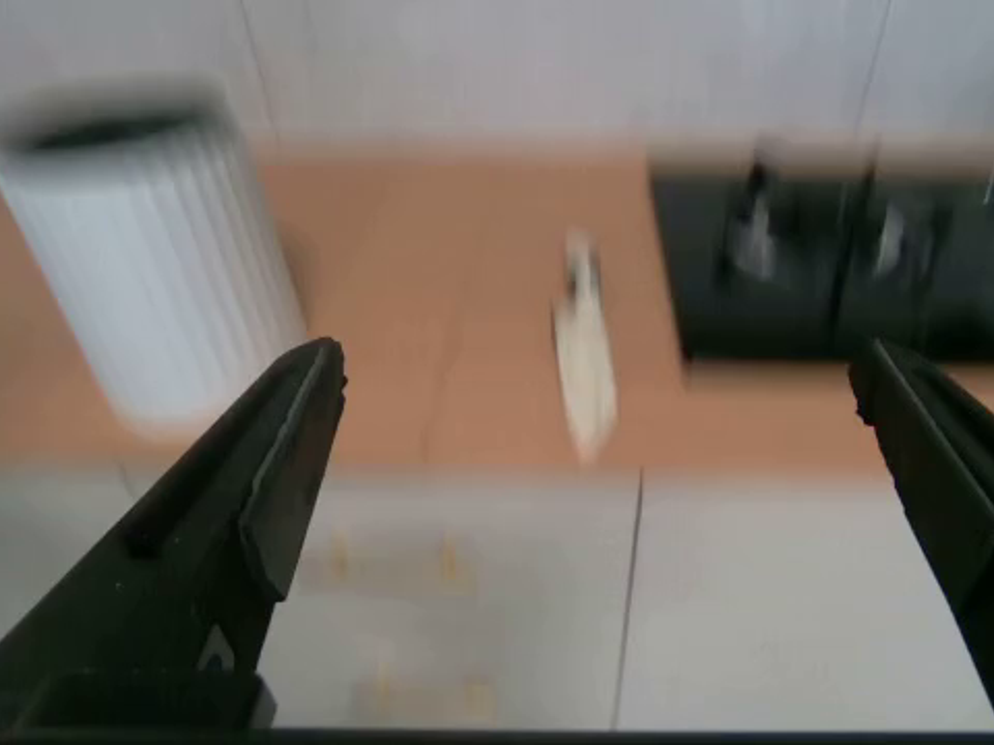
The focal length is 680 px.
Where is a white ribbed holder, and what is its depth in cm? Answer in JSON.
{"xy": [125, 176], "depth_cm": 38.7}
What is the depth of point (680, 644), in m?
0.722
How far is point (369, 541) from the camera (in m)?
0.573
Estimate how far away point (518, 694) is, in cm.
81.1
